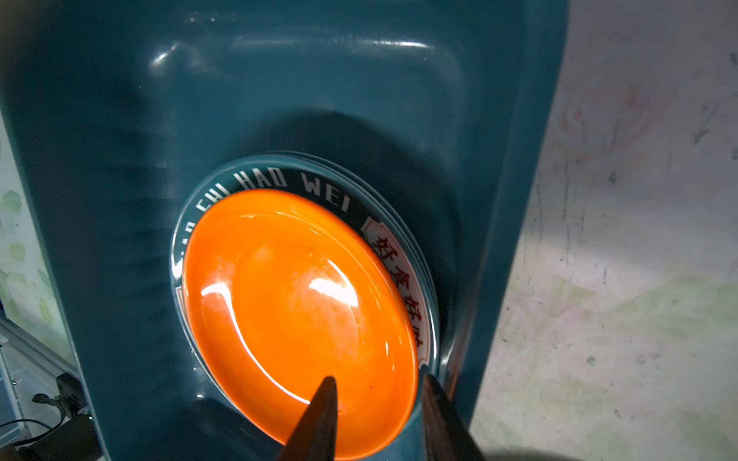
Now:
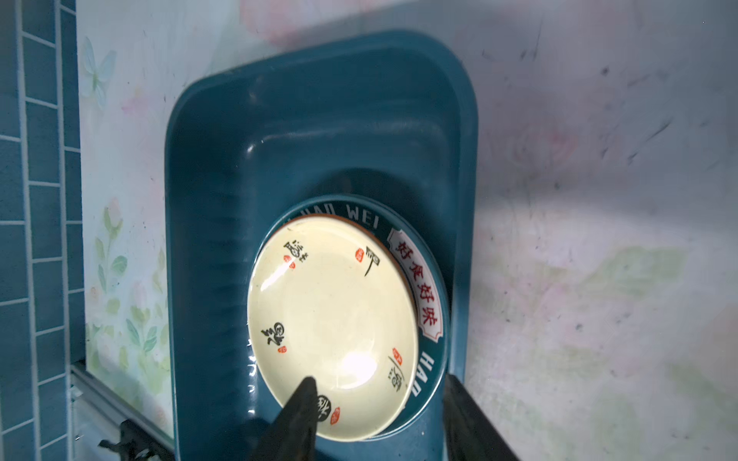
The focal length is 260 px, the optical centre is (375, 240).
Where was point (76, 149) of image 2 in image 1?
out of view
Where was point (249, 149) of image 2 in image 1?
[157, 59]
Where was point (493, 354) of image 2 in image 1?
[479, 372]
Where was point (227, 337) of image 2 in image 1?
[155, 316]
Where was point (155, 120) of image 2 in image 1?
out of view
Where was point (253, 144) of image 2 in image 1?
[161, 50]
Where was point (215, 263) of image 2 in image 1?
[121, 228]
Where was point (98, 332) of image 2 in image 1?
[8, 278]
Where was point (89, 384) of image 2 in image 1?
[14, 332]
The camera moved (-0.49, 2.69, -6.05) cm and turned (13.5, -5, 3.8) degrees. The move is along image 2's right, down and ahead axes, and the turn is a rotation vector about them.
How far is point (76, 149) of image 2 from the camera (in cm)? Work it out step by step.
In image 1: out of view, so can't triangulate
Estimated depth ≈ 47.2 cm
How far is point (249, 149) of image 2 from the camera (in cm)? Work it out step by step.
In image 1: (157, 59)
Lens distortion: small, but non-square pixels can throw off triangulation
Estimated depth ≈ 25.8 cm
